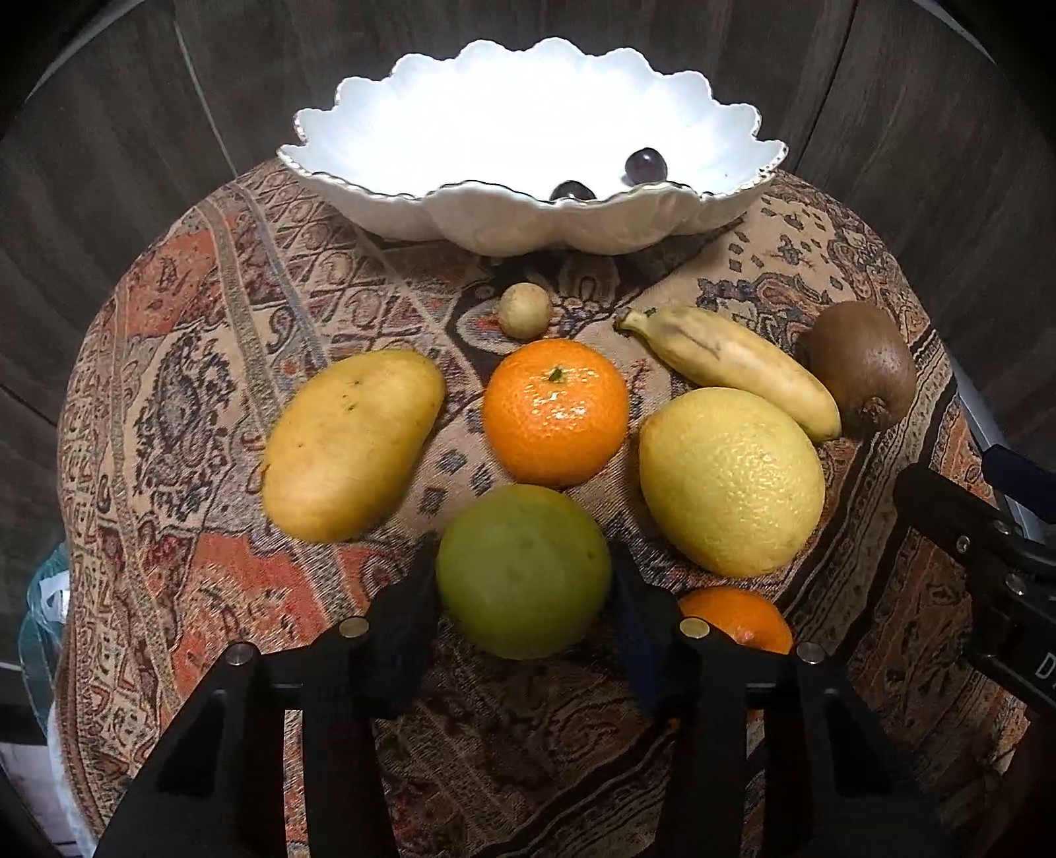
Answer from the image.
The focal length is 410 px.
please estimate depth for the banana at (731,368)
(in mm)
137 mm or so.

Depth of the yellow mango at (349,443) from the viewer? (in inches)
Maybe 4.4 in.

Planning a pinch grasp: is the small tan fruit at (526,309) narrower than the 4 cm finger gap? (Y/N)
Y

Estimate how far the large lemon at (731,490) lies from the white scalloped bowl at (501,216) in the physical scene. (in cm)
It's about 10.9 cm.

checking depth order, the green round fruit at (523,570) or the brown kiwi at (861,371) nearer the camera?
It looks like the green round fruit is nearer.

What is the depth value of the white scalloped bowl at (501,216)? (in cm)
The depth is 12.0 cm.

